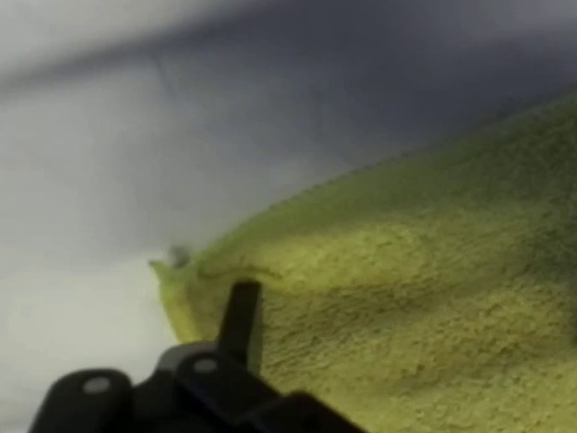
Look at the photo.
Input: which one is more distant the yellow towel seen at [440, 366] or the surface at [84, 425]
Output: yellow towel seen at [440, 366]
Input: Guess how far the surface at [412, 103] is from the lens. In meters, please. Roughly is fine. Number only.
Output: 0.14
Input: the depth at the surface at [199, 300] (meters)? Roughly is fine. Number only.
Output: 0.16
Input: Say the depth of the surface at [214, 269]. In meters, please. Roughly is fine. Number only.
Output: 0.16
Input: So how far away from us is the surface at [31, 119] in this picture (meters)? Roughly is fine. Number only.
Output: 0.15
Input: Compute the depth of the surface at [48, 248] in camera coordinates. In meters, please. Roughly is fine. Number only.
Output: 0.16
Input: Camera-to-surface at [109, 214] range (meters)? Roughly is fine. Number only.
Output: 0.15
